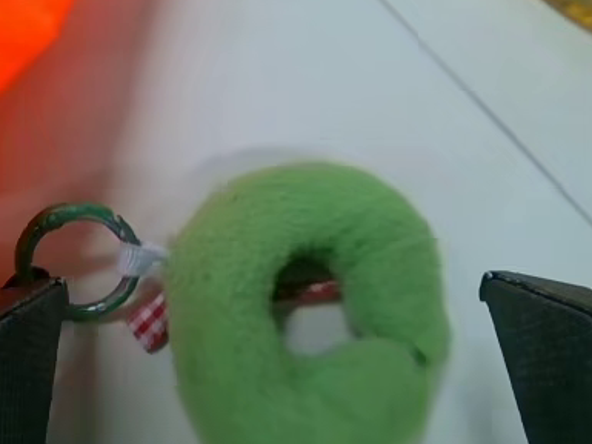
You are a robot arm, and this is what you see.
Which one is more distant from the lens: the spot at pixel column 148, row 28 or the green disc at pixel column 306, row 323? spot at pixel column 148, row 28
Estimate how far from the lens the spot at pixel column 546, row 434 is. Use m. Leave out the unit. 0.087
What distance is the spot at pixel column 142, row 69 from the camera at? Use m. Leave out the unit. 0.146
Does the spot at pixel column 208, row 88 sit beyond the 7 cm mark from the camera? yes
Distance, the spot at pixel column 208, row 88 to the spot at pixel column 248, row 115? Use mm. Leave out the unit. 12
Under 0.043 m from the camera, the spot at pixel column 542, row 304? no
